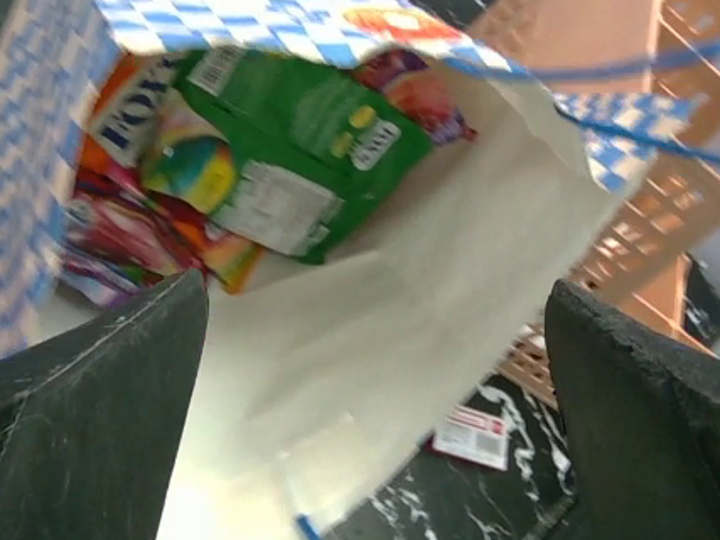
(1) For alignment with the orange packet at x=130, y=118, would you move the gripper left or right? Tell me briefly.
Solution: From what I can see, left.
(2) How far ahead of the fingertips is the orange packet at x=130, y=118, measured along the gripper's pointing direction? Tell me briefly.
Solution: The orange packet at x=130, y=118: 22.3 centimeters.
